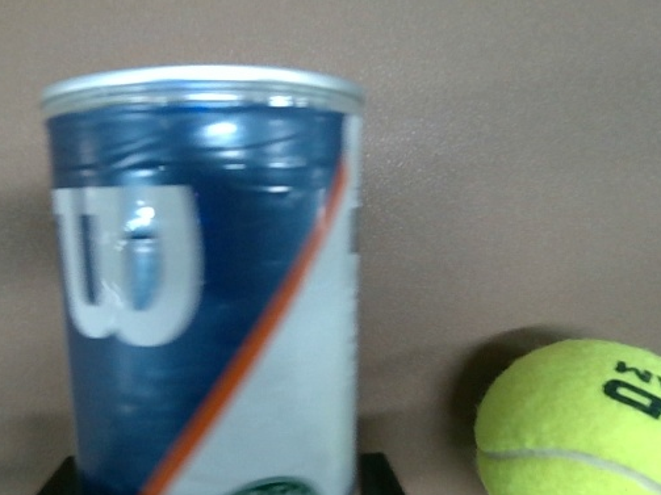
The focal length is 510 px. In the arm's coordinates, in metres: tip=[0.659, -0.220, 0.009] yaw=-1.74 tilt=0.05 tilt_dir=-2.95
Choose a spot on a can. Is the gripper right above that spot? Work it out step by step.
Can: pixel (212, 332)
Going straight down, the gripper lands at: (228, 449)
Gap right in the picture ≈ 0.001 m
Gap up in the picture ≈ 0.061 m
Picture right, in the arm's axes = (cos(yaw), sin(yaw)) = (cos(-1.74), sin(-1.74)) = (-0.168, -0.986)
Picture up, in the arm's axes = (-sin(yaw), cos(yaw)) = (0.986, -0.168)
Move = gap right × picture right + gap up × picture up = 0.001 × (-0.168, -0.986) + 0.061 × (0.986, -0.168) = (0.060, -0.011) m
Goal = tip + move = (0.659, -0.220) + (0.060, -0.011) = (0.719, -0.231) m
Length of the move = √(0.060² + (-0.011)²) = 0.061 m
Lined up (within 0.02 m)? 0.061 ≥ 0.02, so no
